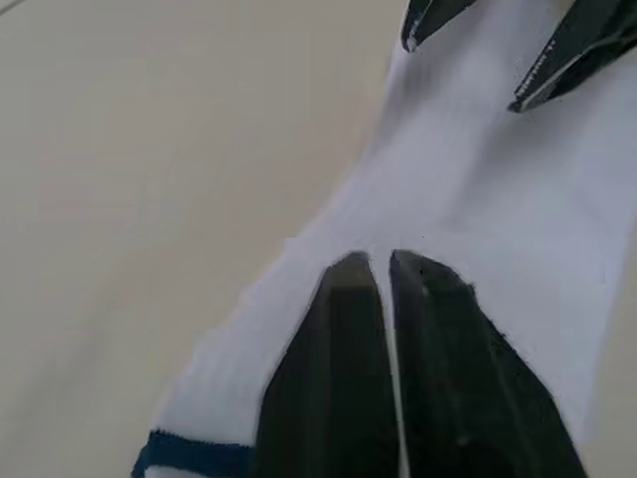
* **additional distance the point at <76, 331> beyond the point at <577, 381>:** 0.020 meters
* **the point at <265, 440> range from camera:** 0.067 meters
* **sensor-to-point at <265, 394> distance:** 0.076 meters
* **the point at <301, 208> distance from viewpoint:** 0.176 meters
* **the point at <27, 435> depth:** 0.137 meters
* **the point at <76, 331> → the point at <577, 381> length:** 0.128 meters
